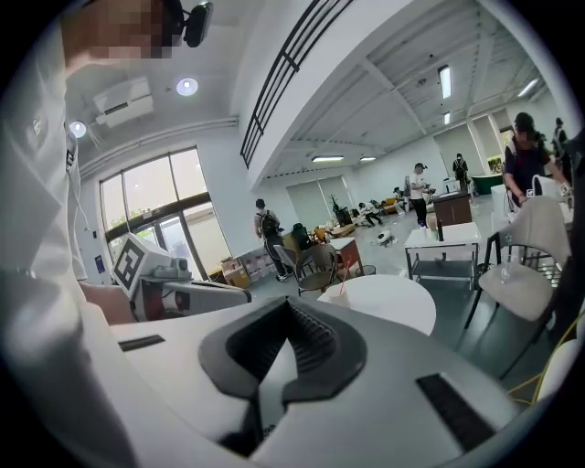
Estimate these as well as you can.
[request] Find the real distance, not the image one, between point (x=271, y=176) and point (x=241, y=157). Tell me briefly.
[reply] Roughly 3.8 feet.
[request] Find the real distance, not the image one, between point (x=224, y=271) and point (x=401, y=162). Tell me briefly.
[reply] Roughly 23.3 feet.
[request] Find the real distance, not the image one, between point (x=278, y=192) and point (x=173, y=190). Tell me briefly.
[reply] Roughly 11.0 feet.
